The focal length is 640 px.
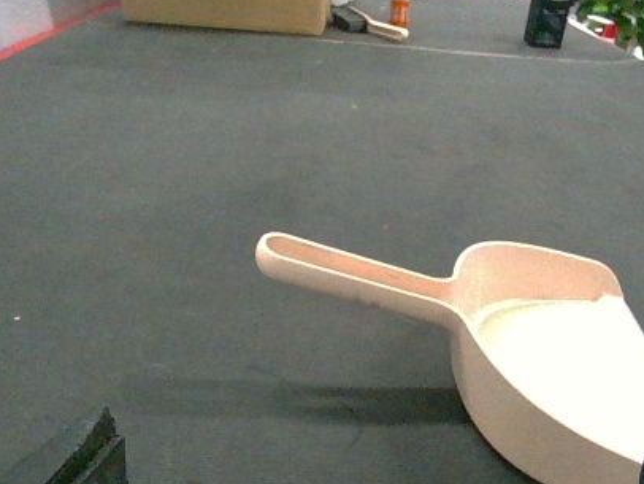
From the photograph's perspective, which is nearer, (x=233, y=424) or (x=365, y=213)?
(x=233, y=424)

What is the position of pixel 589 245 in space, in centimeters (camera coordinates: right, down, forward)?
(26.9, 0.4, 63.5)

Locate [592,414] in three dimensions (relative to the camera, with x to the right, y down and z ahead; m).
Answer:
(0.175, 0.112, 0.401)

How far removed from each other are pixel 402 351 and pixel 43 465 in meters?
0.388

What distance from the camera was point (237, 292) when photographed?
51.9cm

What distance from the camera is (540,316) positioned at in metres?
0.493

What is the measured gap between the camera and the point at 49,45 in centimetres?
124.6

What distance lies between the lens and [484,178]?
78.2cm

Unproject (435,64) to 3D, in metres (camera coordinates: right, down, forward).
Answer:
(0.228, -0.355, 1.293)

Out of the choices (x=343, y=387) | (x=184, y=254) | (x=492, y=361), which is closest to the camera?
(x=492, y=361)

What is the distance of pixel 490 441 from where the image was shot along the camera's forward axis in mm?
367

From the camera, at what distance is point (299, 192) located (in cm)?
71.0

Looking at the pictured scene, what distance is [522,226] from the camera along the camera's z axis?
26.28 inches

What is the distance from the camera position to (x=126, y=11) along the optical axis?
4.810 feet

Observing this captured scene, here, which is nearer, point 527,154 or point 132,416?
point 132,416

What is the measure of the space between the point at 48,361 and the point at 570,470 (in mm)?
336

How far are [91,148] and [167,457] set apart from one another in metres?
0.526

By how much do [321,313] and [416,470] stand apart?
6.46 inches

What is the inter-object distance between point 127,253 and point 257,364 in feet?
0.646

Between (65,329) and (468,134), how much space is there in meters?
0.646

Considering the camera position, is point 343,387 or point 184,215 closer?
point 343,387

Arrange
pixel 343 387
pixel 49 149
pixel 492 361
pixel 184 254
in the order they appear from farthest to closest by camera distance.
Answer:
pixel 49 149 > pixel 184 254 > pixel 343 387 > pixel 492 361

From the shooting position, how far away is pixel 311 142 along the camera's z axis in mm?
854
